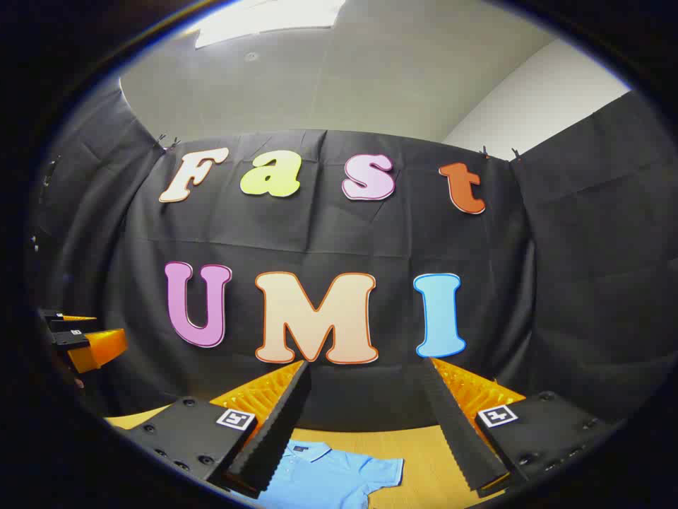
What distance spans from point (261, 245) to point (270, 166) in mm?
398

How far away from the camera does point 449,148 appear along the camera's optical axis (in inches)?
37.45

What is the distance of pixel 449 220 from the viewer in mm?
755

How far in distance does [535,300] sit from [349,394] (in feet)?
2.616

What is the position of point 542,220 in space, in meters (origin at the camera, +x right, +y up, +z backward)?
(0.873, 0.179, -0.677)

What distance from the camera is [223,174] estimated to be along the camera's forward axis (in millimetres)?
776

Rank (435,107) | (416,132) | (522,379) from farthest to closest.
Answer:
(416,132) > (435,107) > (522,379)

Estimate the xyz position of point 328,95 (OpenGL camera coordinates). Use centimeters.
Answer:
(-20.3, 201.9, -194.6)

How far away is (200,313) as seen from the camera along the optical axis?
1.921ft

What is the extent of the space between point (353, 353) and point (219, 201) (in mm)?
739

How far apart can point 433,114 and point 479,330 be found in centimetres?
286.0

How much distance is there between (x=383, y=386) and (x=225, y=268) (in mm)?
614

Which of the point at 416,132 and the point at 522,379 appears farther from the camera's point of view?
the point at 416,132

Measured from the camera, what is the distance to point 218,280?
2.009 feet

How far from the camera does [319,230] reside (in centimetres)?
72.8

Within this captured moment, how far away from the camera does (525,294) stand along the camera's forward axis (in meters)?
0.631

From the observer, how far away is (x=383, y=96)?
1957 mm

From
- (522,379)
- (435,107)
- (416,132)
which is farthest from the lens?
(416,132)

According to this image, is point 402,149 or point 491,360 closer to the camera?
point 491,360

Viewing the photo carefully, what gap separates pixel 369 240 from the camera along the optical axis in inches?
28.18

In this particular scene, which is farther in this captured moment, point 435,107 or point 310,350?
point 435,107

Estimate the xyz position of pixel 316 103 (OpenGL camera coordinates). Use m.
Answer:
(-0.339, 1.972, -2.057)

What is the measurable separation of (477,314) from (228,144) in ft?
4.252
